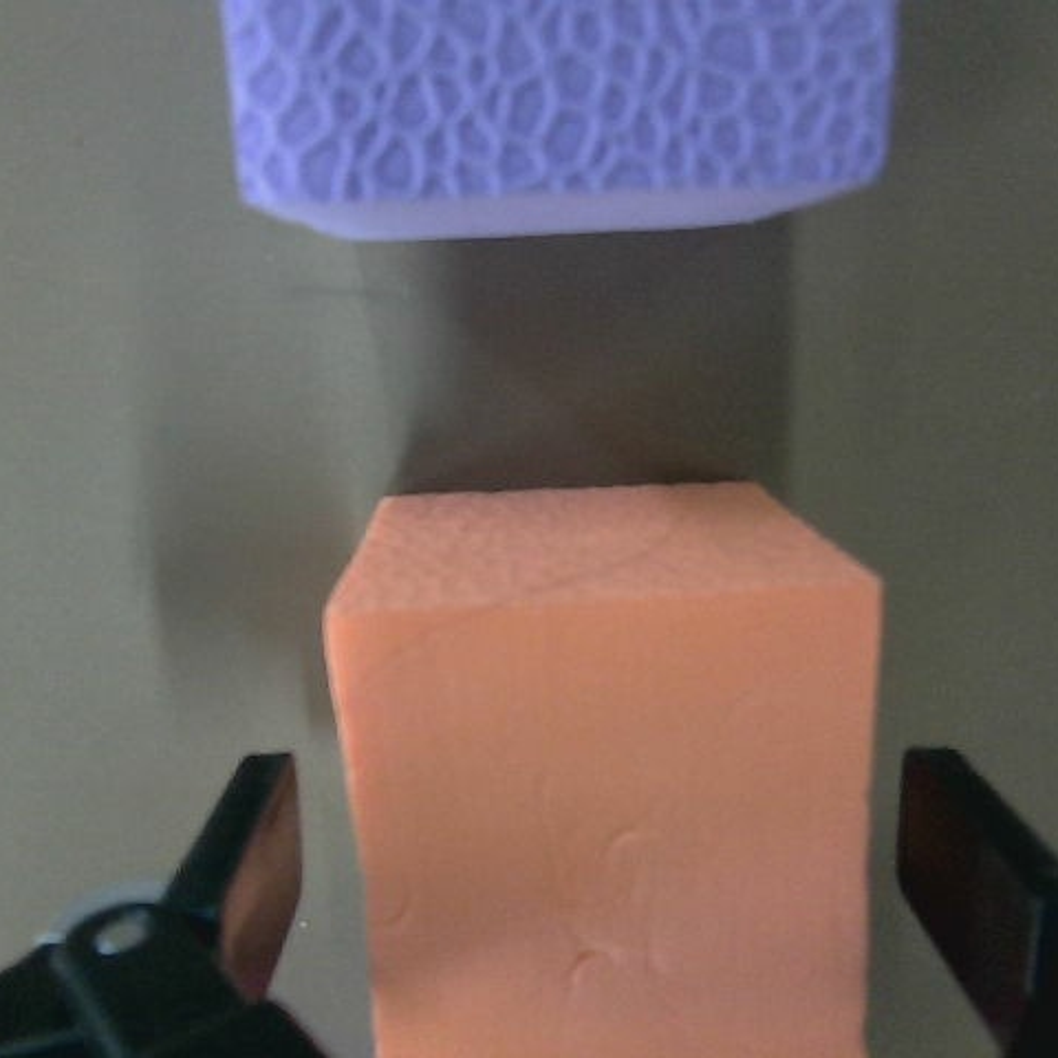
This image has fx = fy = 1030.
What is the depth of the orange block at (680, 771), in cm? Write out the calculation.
Actual span ~ 5.5 cm
Edges: (349, 771), (869, 771)
Span in pixels = 869 - 349 = 520 px
Depth = focal length * actual span / span in pixels = 1030 * 5.5 / 520 = 10.9 cm
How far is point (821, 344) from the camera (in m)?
0.159
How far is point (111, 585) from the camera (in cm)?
16.6
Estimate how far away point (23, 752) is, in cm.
17.2
